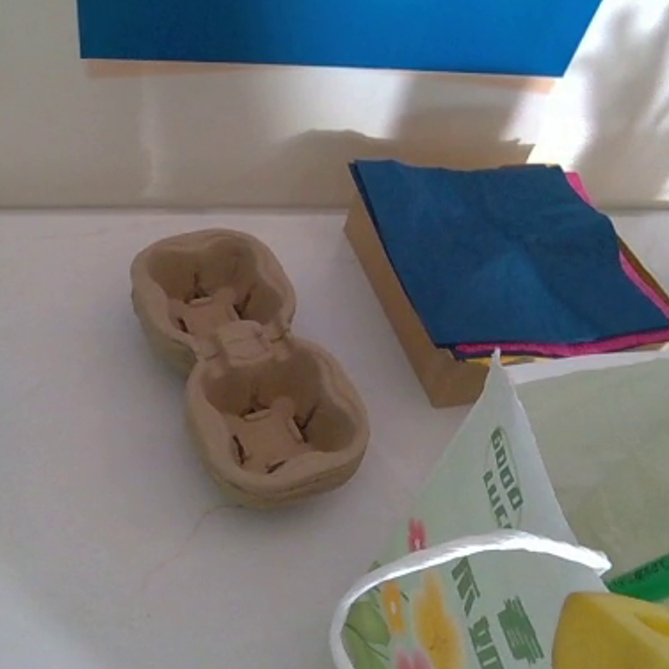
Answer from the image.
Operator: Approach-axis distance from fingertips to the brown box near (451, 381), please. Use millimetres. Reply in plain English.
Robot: Looking down the gripper's axis, the fingertips are behind the brown box near (451, 381) by 389 mm.
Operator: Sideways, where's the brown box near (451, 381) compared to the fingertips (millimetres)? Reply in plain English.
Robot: Relative to the jaws, the side-to-side position of the brown box near (451, 381) is 146 mm right.
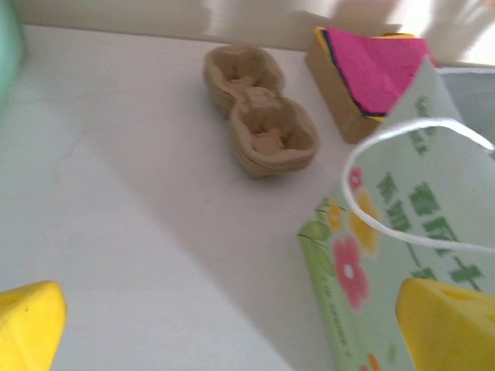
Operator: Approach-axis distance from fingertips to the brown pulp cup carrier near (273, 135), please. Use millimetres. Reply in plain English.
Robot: Looking down the gripper's axis, the fingertips are behind the brown pulp cup carrier near (273, 135) by 366 mm.
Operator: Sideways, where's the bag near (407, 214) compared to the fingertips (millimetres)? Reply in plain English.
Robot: Relative to the jaws, the side-to-side position of the bag near (407, 214) is 115 mm right.
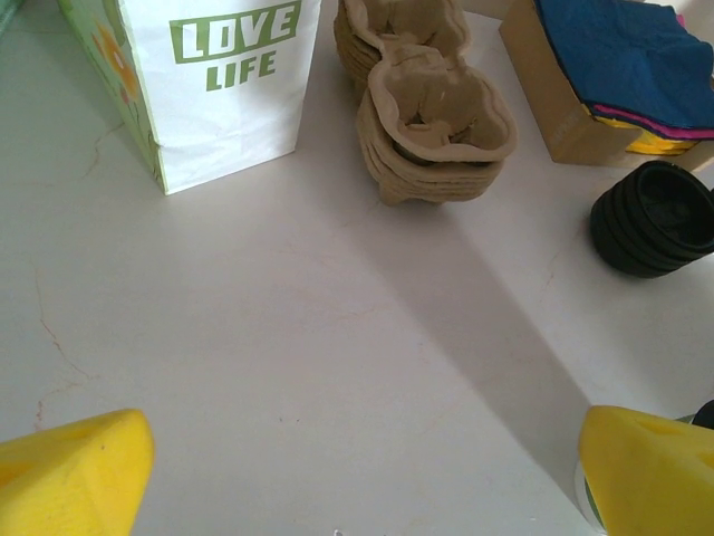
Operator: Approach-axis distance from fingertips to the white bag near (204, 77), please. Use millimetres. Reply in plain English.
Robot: Looking down the gripper's axis, the fingertips are behind the white bag by 196 mm.
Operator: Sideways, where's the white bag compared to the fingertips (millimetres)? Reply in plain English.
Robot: Relative to the jaws, the side-to-side position of the white bag is 89 mm left.
